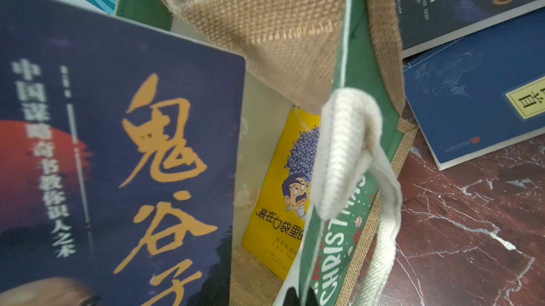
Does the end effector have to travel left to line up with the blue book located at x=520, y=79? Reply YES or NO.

NO.

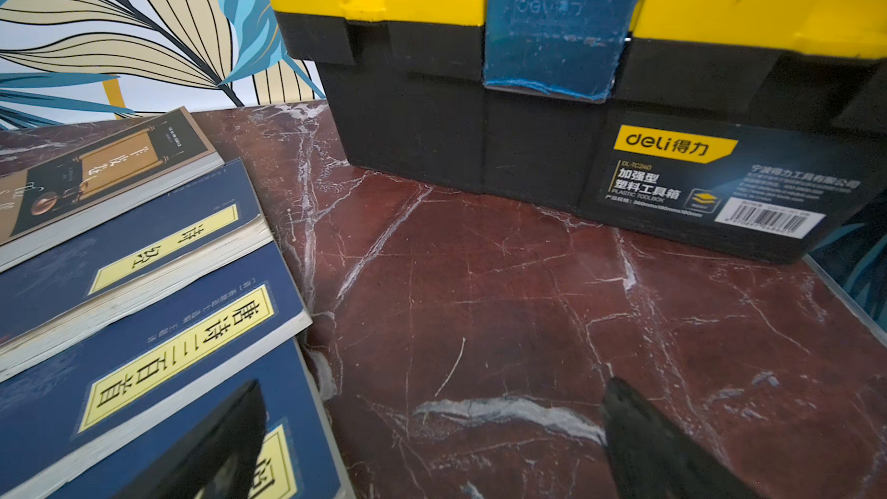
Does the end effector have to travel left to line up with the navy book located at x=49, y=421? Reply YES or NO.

YES.

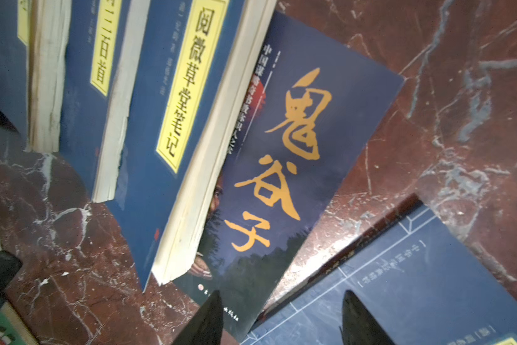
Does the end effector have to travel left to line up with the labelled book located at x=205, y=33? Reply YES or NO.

YES.

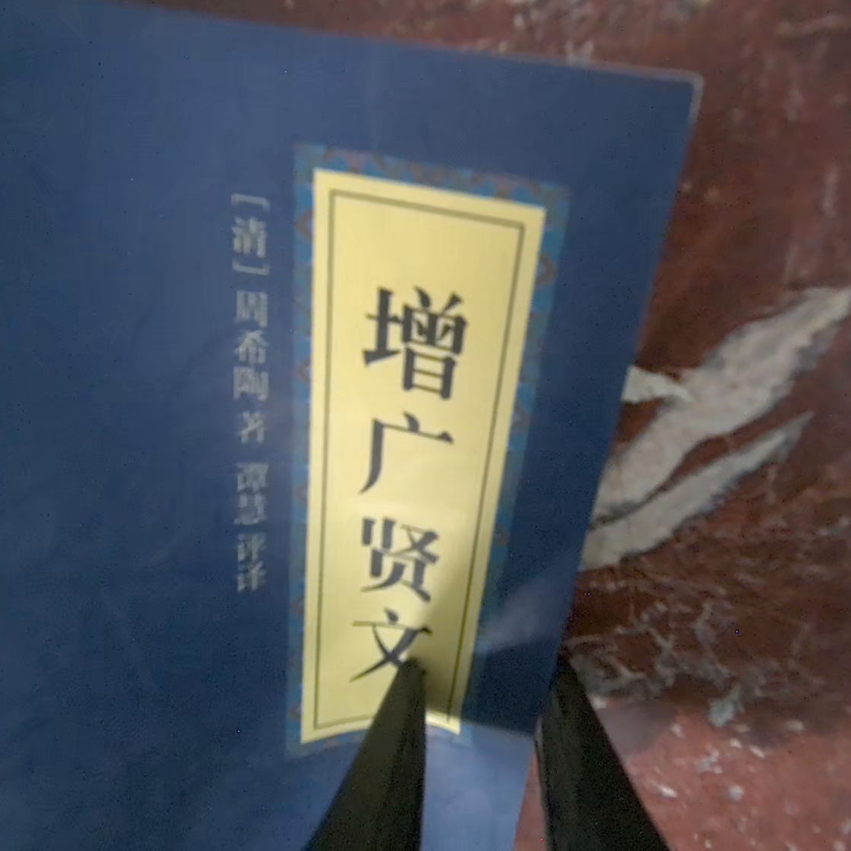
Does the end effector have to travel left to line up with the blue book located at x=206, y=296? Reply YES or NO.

YES.

